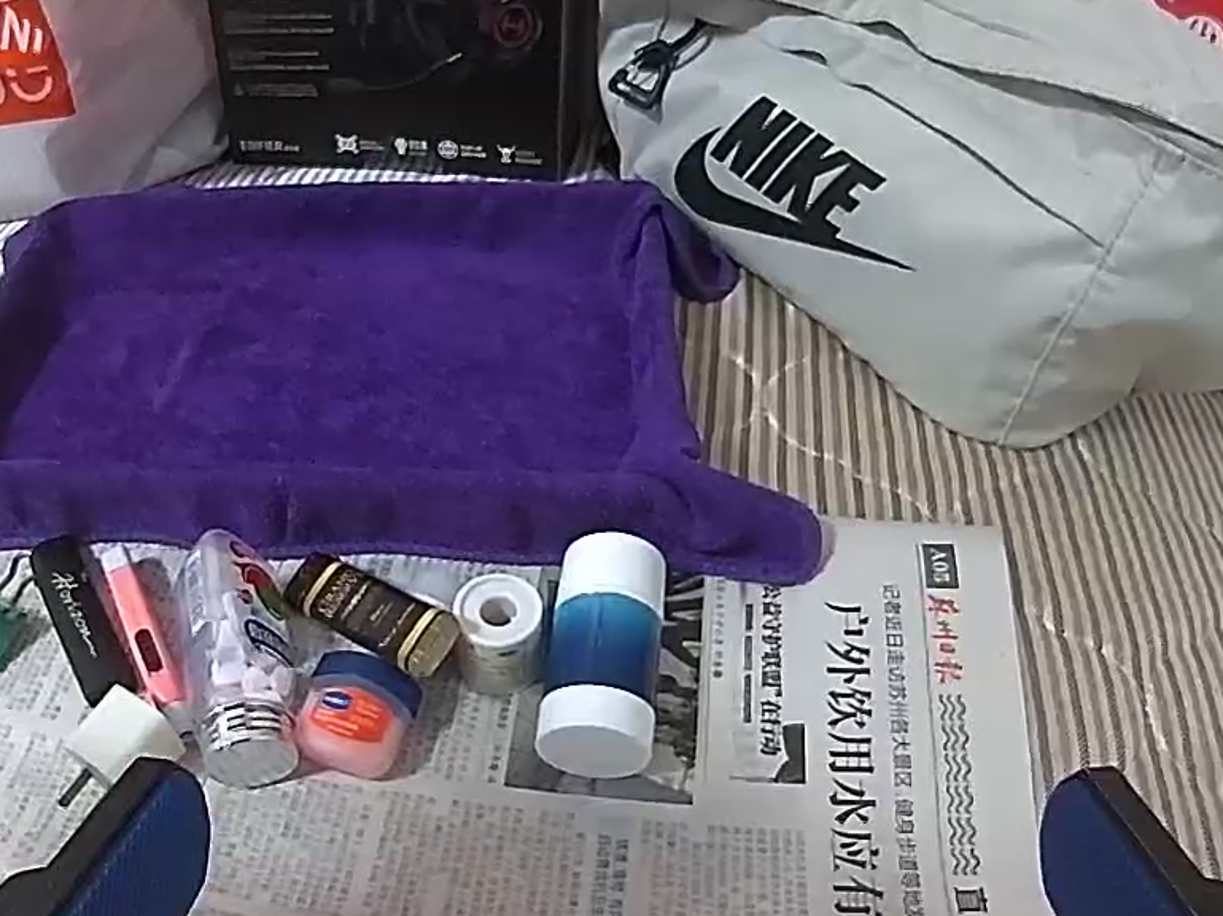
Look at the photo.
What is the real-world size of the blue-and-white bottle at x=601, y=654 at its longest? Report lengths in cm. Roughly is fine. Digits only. 8
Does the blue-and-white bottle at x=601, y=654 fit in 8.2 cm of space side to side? yes
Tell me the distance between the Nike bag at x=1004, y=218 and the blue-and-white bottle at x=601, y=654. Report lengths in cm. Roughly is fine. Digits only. 22
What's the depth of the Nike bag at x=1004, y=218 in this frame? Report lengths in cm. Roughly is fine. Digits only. 35
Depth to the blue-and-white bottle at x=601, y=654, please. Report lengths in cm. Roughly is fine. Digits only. 30
